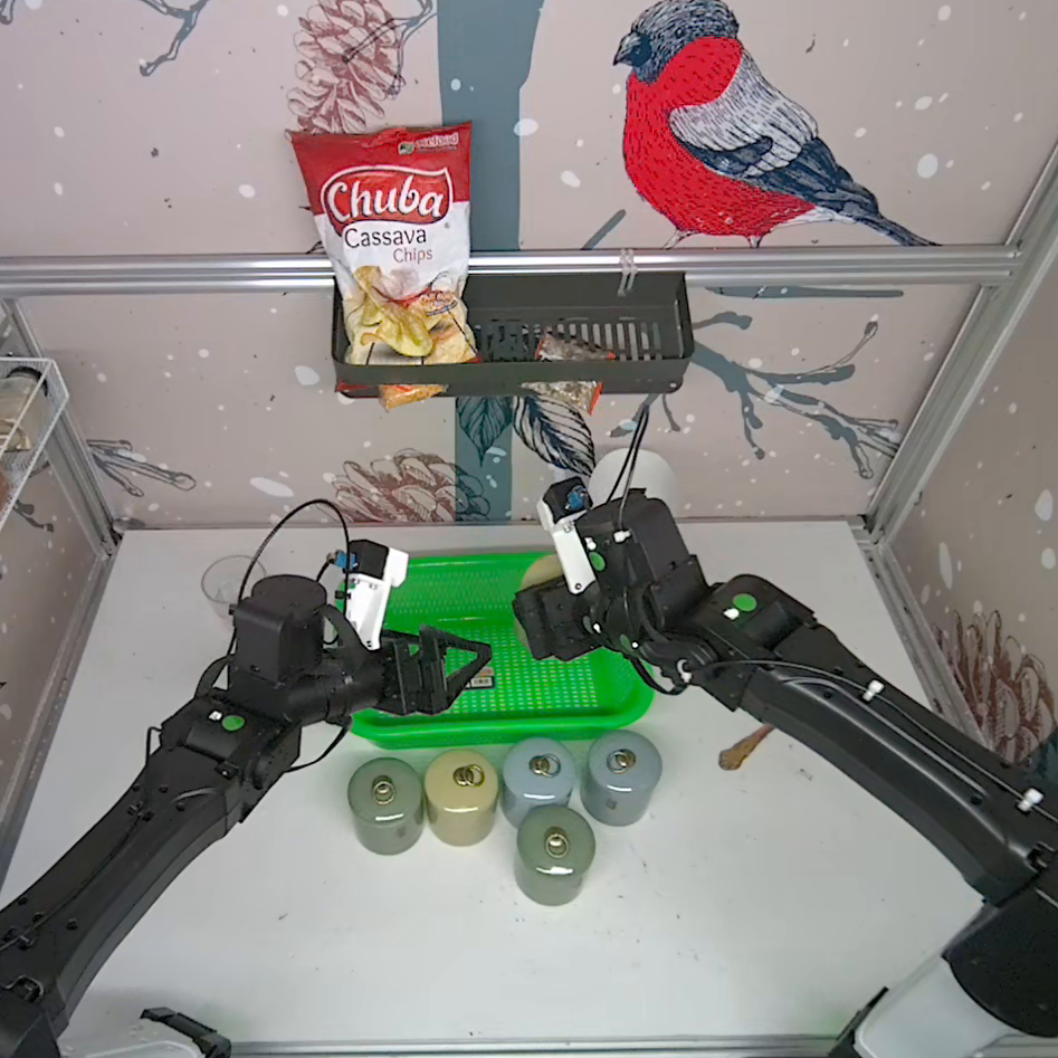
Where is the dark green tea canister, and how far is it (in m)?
(385, 794), 0.848 m
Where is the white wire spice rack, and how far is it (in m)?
(8, 410), 0.854 m
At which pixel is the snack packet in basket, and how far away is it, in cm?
(551, 348), 92.5 cm
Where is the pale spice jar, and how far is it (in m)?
(11, 415), 0.851 m
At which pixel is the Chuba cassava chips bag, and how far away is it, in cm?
(408, 299), 87.5 cm
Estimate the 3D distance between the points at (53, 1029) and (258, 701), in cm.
24.7
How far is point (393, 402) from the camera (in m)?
0.911
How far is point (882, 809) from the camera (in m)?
0.500
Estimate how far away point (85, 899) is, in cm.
45.7
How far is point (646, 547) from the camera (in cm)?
56.4
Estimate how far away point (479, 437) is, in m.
1.173
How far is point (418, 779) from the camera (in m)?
0.872
